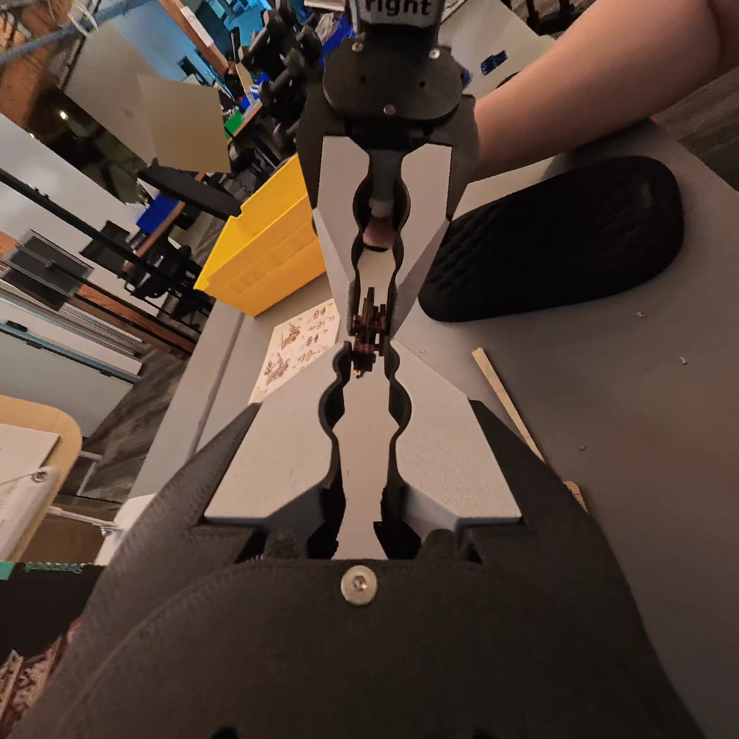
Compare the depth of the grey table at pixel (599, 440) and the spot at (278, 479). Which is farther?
the grey table at pixel (599, 440)

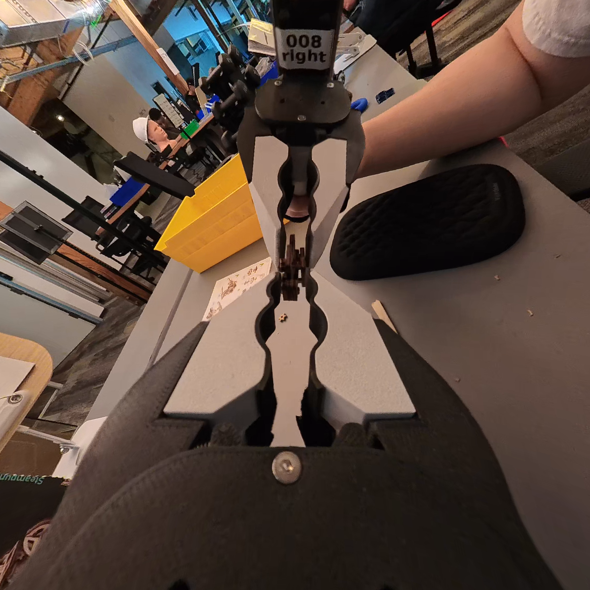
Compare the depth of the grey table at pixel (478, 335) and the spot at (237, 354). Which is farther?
the grey table at pixel (478, 335)

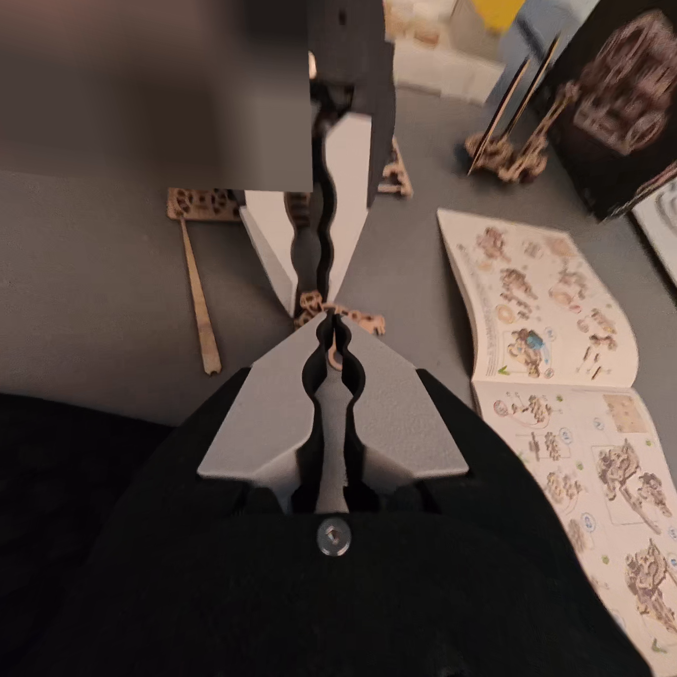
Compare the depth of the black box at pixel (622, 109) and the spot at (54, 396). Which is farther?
the black box at pixel (622, 109)

